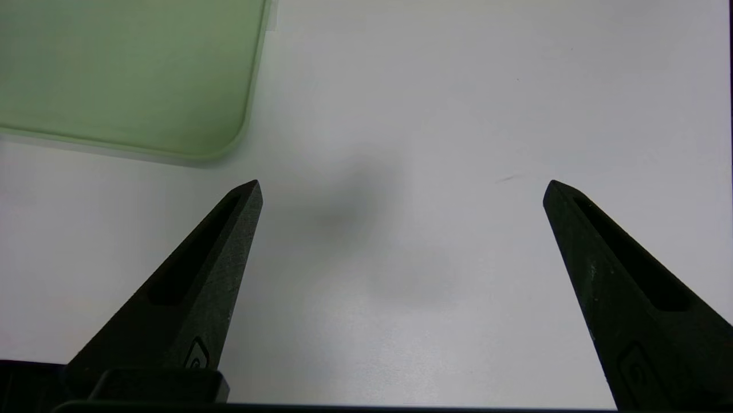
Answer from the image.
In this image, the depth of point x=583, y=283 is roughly 9 cm.
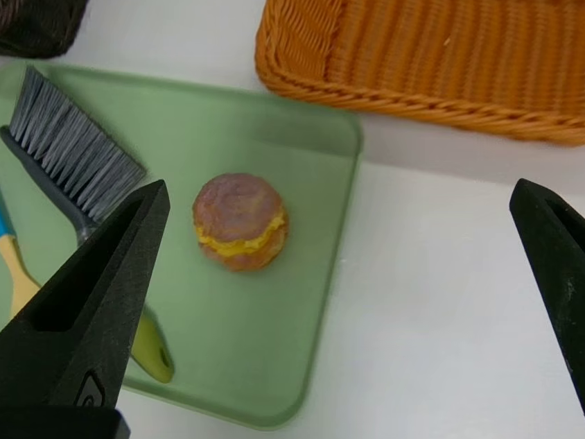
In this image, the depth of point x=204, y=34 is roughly 44 cm.
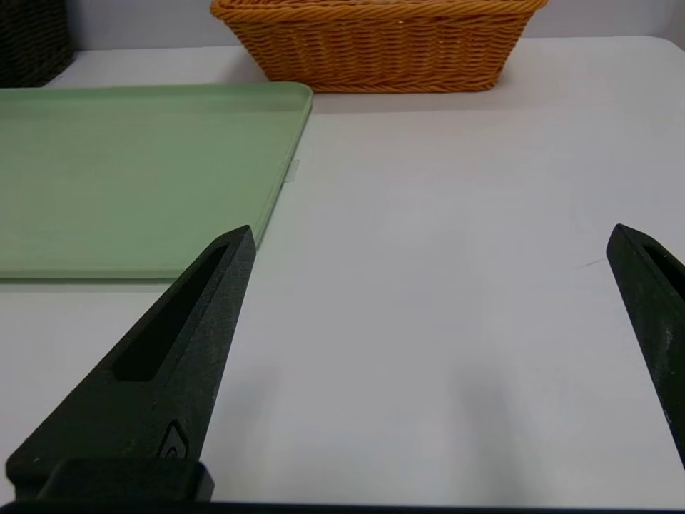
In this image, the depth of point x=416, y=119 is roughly 40 cm.
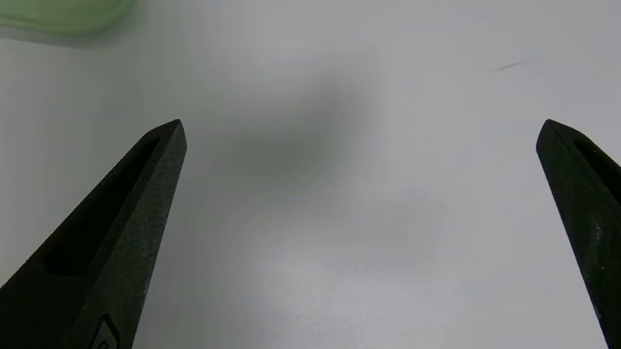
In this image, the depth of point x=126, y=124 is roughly 23 cm.
